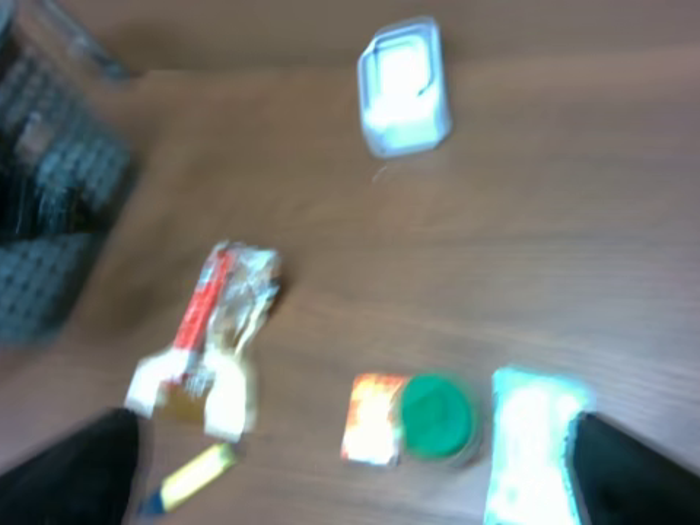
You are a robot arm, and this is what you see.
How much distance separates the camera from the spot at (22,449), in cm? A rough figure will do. I'd say 63 centimeters.
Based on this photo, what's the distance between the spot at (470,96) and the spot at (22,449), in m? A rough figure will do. approx 0.75 meters
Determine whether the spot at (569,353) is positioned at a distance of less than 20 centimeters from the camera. No.
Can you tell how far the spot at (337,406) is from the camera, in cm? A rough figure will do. It's roughly 49 centimeters from the lens.
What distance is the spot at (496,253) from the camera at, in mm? I'd estimate 495 millimeters.
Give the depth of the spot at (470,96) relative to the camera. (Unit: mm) The depth is 600 millimeters.
